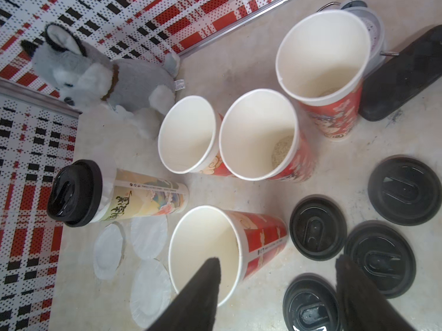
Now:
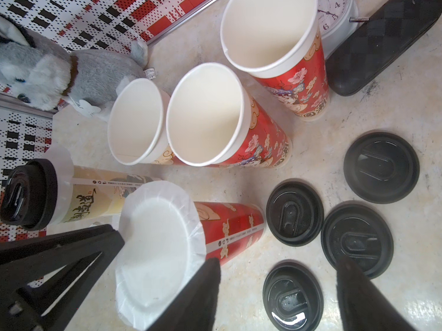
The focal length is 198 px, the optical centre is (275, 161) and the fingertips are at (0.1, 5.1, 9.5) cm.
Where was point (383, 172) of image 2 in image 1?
[407, 195]
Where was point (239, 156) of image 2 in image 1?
[283, 173]
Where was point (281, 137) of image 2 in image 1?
[312, 156]
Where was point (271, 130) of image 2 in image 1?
[308, 150]
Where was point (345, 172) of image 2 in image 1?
[369, 192]
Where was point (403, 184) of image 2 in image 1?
[427, 208]
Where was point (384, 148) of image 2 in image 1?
[409, 173]
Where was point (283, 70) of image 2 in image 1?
[333, 101]
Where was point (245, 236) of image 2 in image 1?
[275, 247]
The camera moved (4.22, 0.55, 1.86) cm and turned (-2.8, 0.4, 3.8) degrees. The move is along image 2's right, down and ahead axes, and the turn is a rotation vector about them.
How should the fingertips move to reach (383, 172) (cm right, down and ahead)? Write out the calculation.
Same point in image 1: (407, 195)
Lens distortion: small
Corrected for the turn = (407, 195) rotated by (2.8, -0.4, -3.8) degrees = (406, 176)
Shift in x = 406 - 383 = 23 px
Pixels from centre = 406 - 275 = 131 px
Depth = (focal length * move right - pixels from centre * move ahead) / shift = (198 * 4.22 - 131 * 1.86) / 23 = (835.56 - 243.66) / 23 = 591.9 / 23 = 25.7 cm
Right of the camera = (x - centre x) * depth / focal length = (383 - 275) * 25.7 / 198 = 14.0 cm
Down from the camera = (y - centre y) * depth / focal length = (172 - 161) * 25.7 / 198 = 1.4 cm
From the fingertips = (right, down, depth) - fingertips = (14.0, 1.4, 25.7) - (0.1, 5.1, 9.5) = (13.9, -3.7, 16.2) cm
Between the fingers? no
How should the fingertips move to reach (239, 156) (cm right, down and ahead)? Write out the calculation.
Same point in image 1: (283, 173)
Lens distortion: small
Corrected for the turn = (283, 173) rotated by (2.8, -0.4, -3.8) degrees = (282, 163)
Shift in x = 282 - 239 = 43 px
Pixels from centre = 282 - 275 = 7 px
Depth = (focal length * move right - pixels from centre * move ahead) / shift = (198 * 4.22 - 7 * 1.86) / 43 = (835.56 - 13.02) / 43 = 822.54 / 43 = 19.1 cm
Right of the camera = (x - centre x) * depth / focal length = (239 - 275) * 19.1 / 198 = -3.5 cm
Down from the camera = (y - centre y) * depth / focal length = (156 - 161) * 19.1 / 198 = -0.5 cm
From the fingertips = (right, down, depth) - fingertips = (-3.5, -0.5, 19.1) - (0.1, 5.1, 9.5) = (-3.6, -5.6, 9.6) cm
Between the fingers? no
